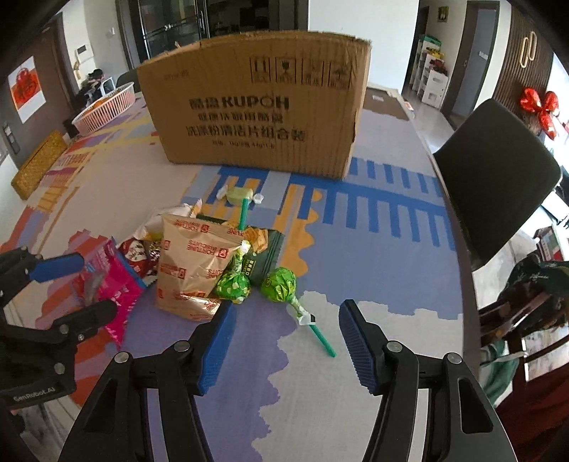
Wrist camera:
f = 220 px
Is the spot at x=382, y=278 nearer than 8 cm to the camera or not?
No
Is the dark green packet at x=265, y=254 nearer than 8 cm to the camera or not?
No
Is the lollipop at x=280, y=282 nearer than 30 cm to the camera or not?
Yes
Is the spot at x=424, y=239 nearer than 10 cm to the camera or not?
No
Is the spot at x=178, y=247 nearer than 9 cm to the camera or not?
No
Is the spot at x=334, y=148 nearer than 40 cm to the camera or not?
Yes
